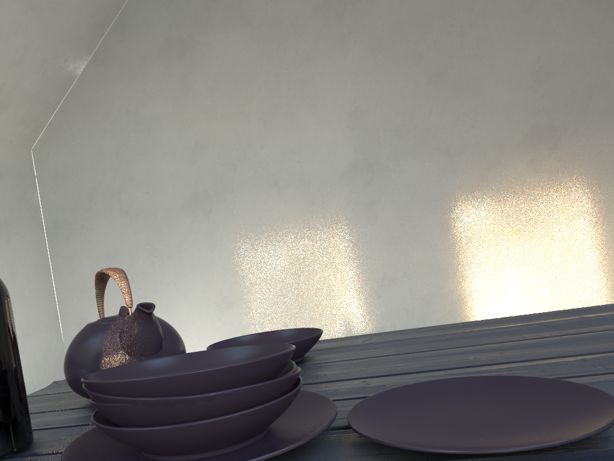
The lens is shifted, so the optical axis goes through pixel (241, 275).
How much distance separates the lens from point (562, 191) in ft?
12.3

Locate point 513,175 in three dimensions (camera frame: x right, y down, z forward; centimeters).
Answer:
(198, -72, 380)

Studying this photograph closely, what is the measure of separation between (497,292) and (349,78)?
6.37ft

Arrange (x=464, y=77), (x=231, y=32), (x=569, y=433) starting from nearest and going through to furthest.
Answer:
(x=569, y=433) → (x=464, y=77) → (x=231, y=32)

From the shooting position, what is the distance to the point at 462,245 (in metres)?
3.90

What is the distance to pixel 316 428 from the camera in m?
0.50

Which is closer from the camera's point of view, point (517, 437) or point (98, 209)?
point (517, 437)

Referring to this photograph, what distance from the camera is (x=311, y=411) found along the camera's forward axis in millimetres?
579

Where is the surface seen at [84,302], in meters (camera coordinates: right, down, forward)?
(-1.38, 0.24, 4.59)

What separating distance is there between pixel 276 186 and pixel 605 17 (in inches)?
101

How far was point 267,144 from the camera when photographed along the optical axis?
4188 mm

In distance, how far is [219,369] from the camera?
1.51 feet

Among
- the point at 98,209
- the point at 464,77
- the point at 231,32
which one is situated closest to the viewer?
the point at 464,77

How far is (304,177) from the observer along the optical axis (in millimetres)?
4133

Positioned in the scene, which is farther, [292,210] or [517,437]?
[292,210]

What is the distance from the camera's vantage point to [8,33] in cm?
364

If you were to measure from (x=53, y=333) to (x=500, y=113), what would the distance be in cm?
396

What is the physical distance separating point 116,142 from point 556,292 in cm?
361

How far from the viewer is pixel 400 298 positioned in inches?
158

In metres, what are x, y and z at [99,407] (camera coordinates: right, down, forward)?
(-0.14, 0.13, 0.51)

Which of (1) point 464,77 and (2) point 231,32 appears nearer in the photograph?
(1) point 464,77

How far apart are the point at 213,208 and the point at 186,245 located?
388 millimetres

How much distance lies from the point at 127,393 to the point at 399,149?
3.88 m
